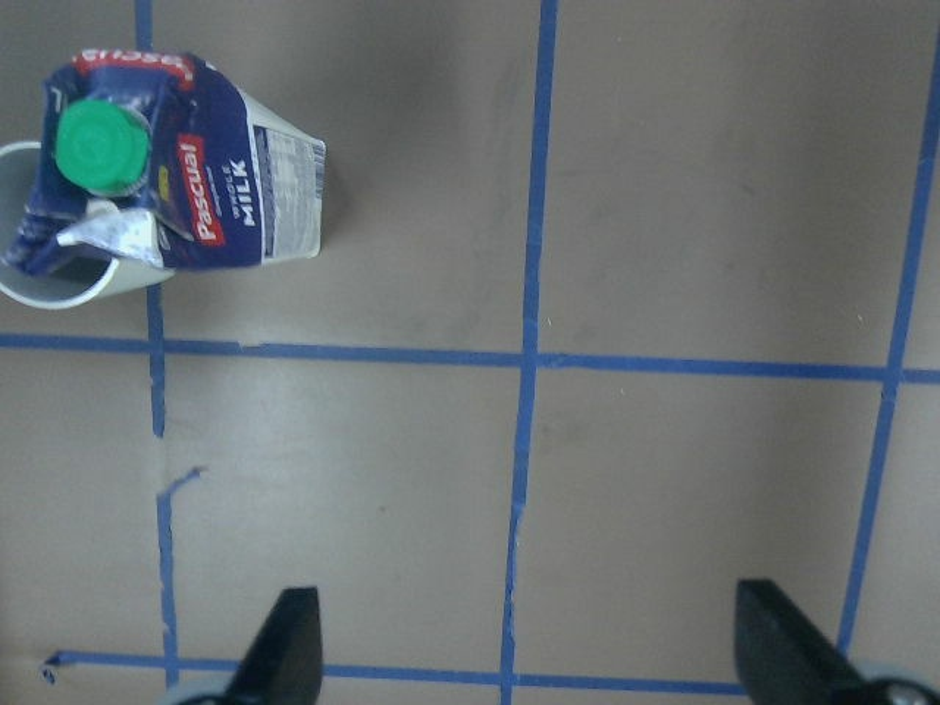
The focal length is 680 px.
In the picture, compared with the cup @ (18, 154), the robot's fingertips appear lower.
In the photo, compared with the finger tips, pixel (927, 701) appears lower.
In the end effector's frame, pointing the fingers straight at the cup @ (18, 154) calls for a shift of 23.6 cm left and 13.5 cm up.
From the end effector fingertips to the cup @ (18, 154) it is 33.1 cm.
